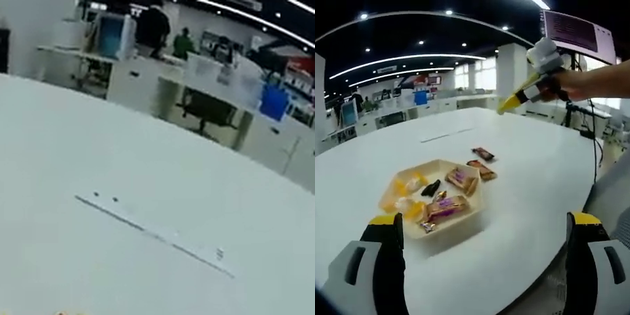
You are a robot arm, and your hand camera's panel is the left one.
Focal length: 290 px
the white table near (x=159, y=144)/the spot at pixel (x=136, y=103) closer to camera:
the white table near (x=159, y=144)
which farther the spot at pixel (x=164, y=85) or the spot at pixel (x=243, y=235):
the spot at pixel (x=164, y=85)
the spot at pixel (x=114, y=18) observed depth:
2.22 m
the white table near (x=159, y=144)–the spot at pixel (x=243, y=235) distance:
0.35 m
